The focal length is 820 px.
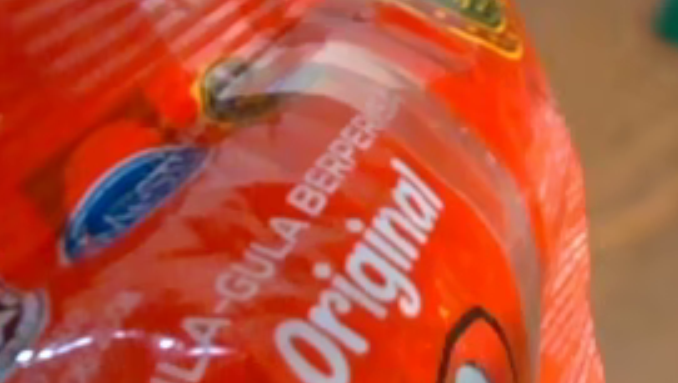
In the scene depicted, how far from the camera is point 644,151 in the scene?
37.5 centimetres

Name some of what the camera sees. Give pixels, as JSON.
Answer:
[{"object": "red packet", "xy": [148, 143]}]

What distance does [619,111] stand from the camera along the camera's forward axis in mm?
380

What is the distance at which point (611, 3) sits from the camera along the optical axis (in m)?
0.395

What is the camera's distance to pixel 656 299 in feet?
1.170

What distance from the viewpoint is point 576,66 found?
386 millimetres

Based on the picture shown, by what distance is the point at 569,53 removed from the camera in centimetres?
38.7

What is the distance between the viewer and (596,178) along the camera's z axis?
37.1cm
